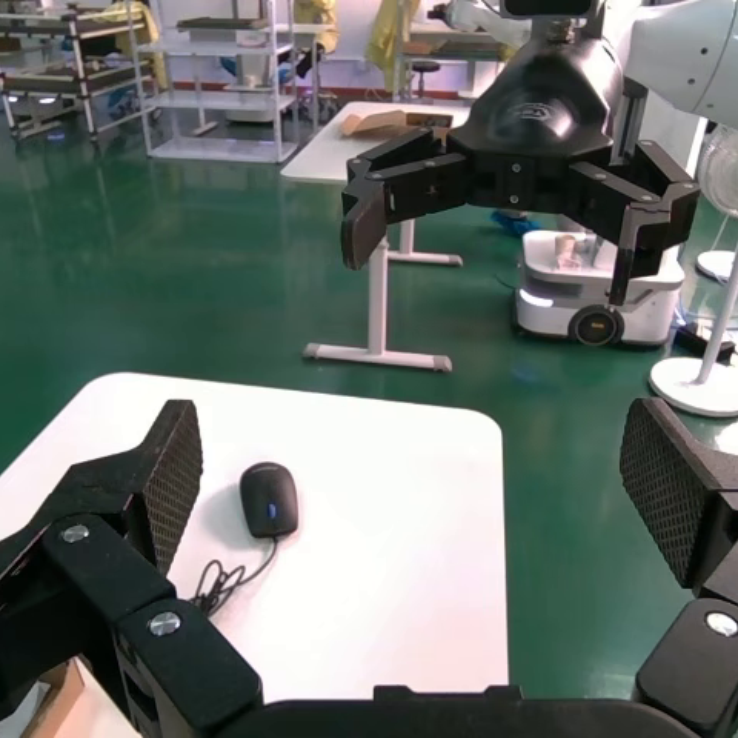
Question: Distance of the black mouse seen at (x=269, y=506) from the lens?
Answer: The camera is 0.684 meters from the black mouse seen at (x=269, y=506).

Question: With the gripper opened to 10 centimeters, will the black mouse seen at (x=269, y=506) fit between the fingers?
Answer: yes

